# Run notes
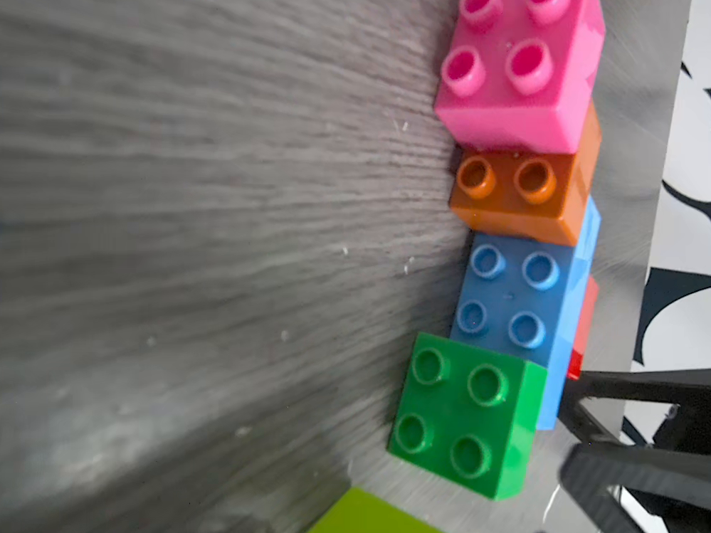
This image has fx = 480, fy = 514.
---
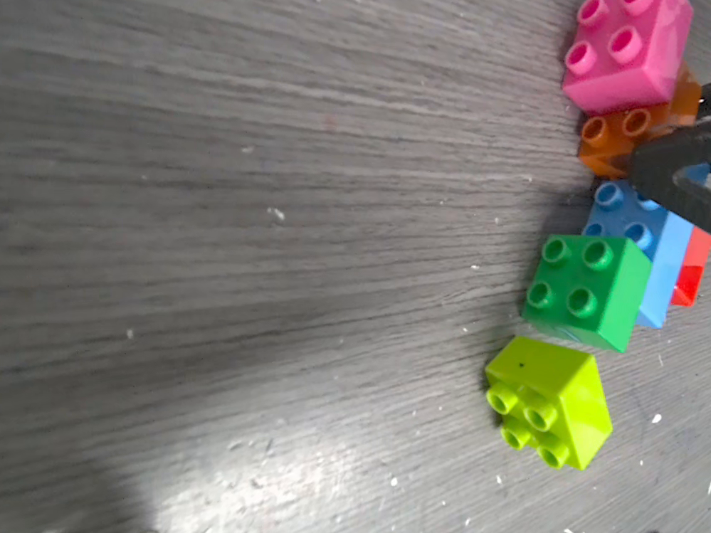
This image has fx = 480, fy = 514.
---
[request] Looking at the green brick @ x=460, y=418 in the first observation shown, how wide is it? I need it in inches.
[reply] Close to 1.3 in.
